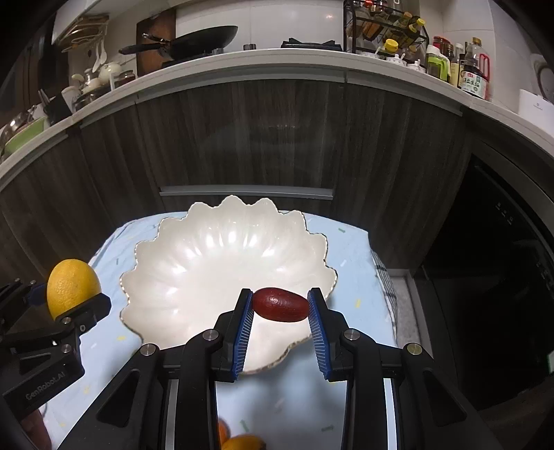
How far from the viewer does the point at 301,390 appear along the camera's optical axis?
196 millimetres

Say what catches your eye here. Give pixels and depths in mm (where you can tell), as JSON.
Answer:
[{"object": "small dark red oval fruit", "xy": [280, 305], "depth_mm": 108}, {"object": "citrus", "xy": [72, 287]}, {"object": "bowl", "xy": [207, 263], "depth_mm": 331}]

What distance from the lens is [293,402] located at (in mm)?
186

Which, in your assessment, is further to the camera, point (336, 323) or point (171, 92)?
point (171, 92)

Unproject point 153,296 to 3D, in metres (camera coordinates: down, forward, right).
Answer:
(0.083, 0.262, -0.182)

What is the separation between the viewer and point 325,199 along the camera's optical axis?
61.5 cm

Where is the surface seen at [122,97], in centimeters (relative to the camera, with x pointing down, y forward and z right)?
(-42.4, 40.2, -47.6)

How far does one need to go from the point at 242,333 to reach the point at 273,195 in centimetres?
56.5

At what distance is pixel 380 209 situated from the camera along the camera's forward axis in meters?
0.616

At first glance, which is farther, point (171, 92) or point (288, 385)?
point (171, 92)

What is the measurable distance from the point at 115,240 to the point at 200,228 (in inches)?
9.06

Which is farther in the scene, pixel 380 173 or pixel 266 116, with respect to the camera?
pixel 380 173

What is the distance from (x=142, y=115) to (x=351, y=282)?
693mm

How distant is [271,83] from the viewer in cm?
40.8

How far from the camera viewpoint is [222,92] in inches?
16.86

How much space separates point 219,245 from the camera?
35.0 cm

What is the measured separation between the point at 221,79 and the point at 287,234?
42.2 cm

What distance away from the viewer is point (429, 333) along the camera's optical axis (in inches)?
22.54
